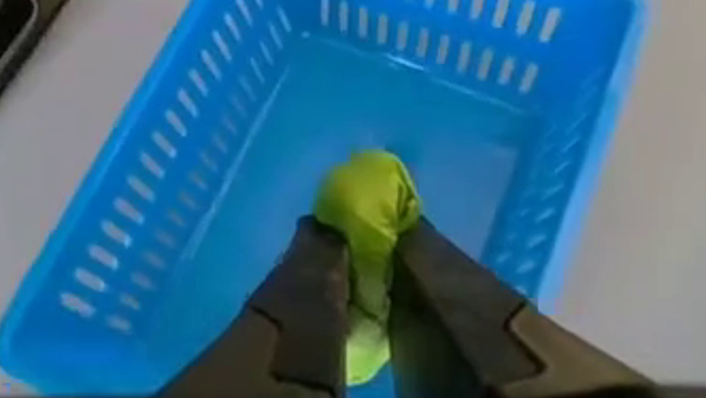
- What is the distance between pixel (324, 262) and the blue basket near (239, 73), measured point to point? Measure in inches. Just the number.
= 5.6
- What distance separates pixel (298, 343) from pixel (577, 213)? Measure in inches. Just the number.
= 4.9
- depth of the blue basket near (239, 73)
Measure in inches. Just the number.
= 8.5
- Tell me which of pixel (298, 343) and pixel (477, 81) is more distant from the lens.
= pixel (477, 81)
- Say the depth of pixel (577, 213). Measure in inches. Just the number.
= 6.9
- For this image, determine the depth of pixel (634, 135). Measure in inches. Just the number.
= 9.1
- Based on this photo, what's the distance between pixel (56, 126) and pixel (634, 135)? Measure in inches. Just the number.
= 7.9
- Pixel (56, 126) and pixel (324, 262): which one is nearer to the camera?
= pixel (324, 262)
